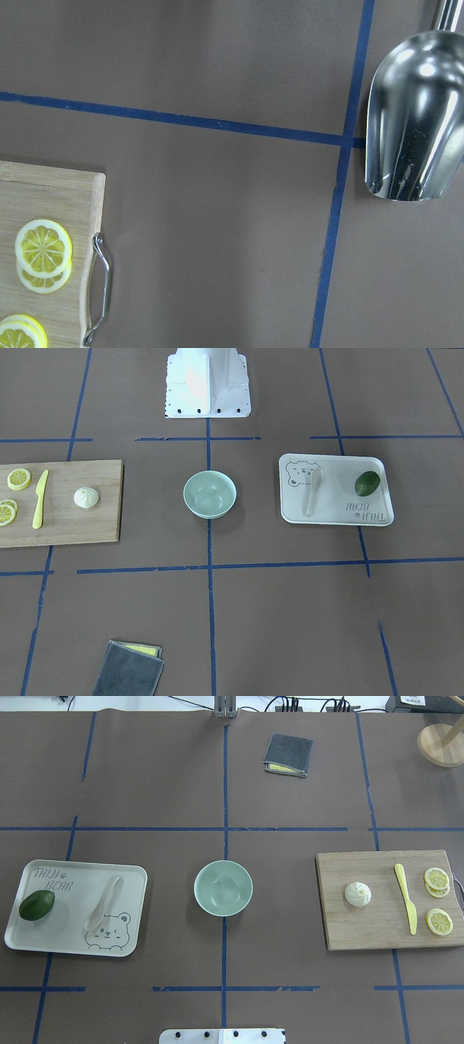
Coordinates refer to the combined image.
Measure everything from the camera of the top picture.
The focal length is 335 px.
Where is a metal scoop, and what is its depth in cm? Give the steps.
Position in the image: (414, 123)
Edge pixels: (414, 35), (414, 200)
Size in the image = 200 - 35 = 165 px
Real size ≈ 14.1 cm
Depth = focal length * real size / size in the image = 335 * 14.1 / 165 = 28.6 cm
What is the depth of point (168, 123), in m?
0.341
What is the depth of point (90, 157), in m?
0.350
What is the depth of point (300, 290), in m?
0.332
